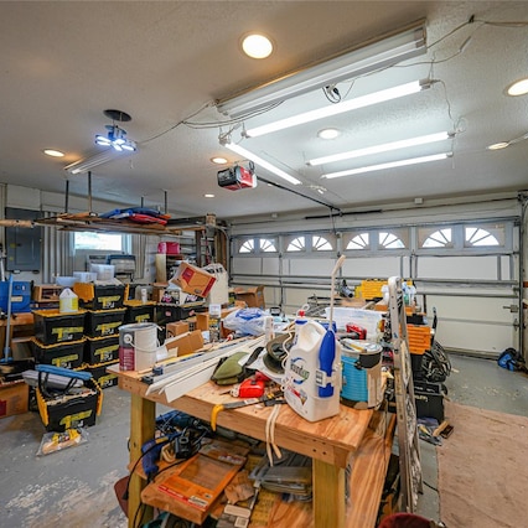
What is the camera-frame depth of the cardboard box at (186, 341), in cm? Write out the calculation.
Edge pixels: (166, 348), (203, 338)
True size parallel to the image plane ≈ 22.9 cm
Size in the image = √((203 - 166)² + (348 - 338)²) = 38 px
Focal length ≈ 280 px
Depth = focal length · true size / size in the image = 280 · 22.9 / 38 = 168.7 cm
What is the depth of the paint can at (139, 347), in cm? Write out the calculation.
Edge pixels: (139, 323), (139, 371)
True size parallel to the image plane ≈ 24.0 cm
Size in the image = 371 - 323 = 48 px
Depth = focal length · true size / size in the image = 280 · 24.0 / 48 = 140.0 cm
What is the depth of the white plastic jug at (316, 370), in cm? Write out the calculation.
Edge pixels: (317, 321), (309, 421)
True size parallel to the image plane ≈ 36.6 cm
Size in the image = √((317 - 309)² + (421 - 321)²) = 100 px
Depth = focal length · true size / size in the image = 280 · 36.6 / 100 = 102.5 cm
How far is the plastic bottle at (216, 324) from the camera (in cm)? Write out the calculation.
Edge pixels: (215, 303), (215, 341)
True size parallel to the image plane ≈ 33.2 cm
Size in the image = 341 - 303 = 38 px
Depth = focal length · true size / size in the image = 280 · 33.2 / 38 = 244.6 cm
